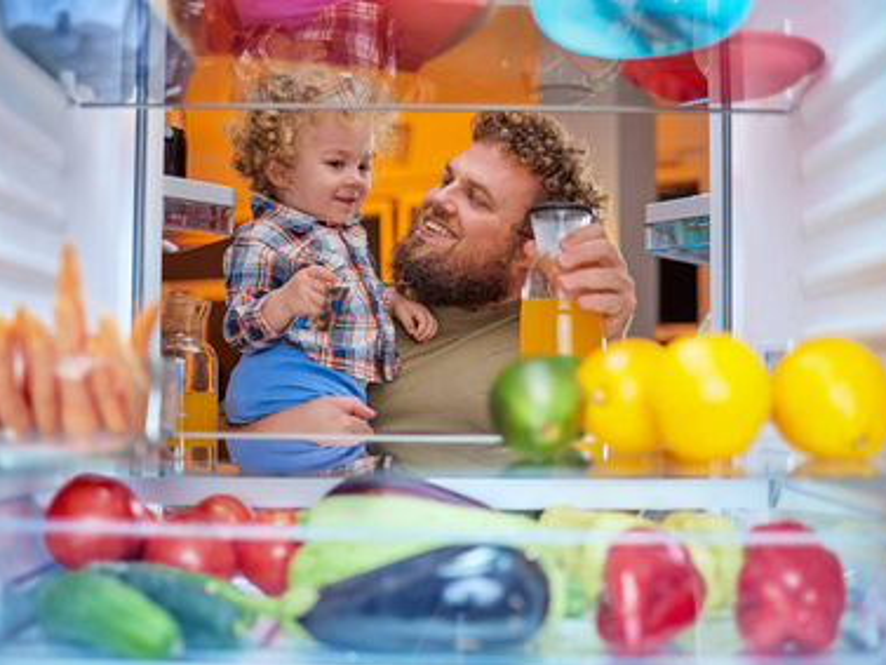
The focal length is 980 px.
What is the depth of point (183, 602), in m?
0.68
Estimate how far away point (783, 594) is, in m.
0.69
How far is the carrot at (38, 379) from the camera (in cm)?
67.5
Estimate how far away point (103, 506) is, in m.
0.76
